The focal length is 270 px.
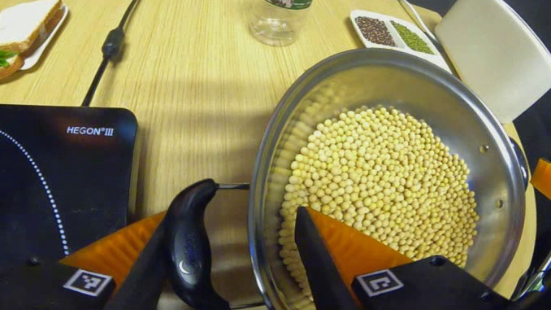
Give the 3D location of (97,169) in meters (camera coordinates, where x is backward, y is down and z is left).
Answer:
(-0.119, 0.014, 0.097)

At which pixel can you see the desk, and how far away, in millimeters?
(193, 79), 217 millimeters

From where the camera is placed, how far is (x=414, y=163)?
222 millimetres

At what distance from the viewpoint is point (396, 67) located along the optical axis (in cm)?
20.0

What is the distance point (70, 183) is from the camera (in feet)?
0.362

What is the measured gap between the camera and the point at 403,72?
8.08 inches

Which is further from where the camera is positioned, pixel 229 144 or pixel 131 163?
pixel 229 144

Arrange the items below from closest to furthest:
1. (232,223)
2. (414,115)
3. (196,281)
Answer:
(196,281), (232,223), (414,115)

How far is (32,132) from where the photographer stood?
11.0 cm

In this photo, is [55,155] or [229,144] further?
[229,144]

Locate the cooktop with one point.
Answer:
(15, 176)

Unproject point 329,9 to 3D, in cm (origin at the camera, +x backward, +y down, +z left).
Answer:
(-33.1, -24.5, -9.3)

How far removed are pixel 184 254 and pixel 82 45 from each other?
0.856 feet

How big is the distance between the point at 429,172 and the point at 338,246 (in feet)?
0.522

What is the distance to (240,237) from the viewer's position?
0.575 feet

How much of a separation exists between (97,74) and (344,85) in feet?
0.683

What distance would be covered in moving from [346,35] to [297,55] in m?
0.102

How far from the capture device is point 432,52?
12.35 inches

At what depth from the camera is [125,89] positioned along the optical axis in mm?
193
